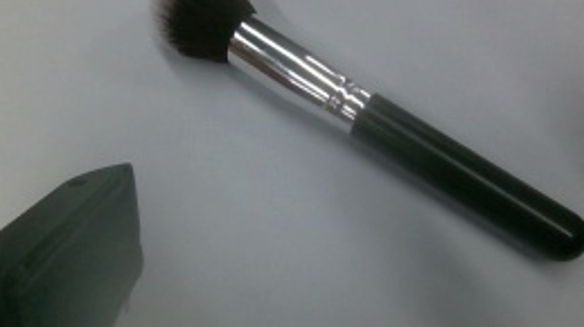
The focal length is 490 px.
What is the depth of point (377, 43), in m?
0.18
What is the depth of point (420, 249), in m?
0.16
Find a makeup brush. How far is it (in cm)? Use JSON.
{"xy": [213, 28], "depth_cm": 16.4}
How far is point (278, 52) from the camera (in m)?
0.16
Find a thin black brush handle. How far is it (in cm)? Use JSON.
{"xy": [551, 231], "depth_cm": 14.5}
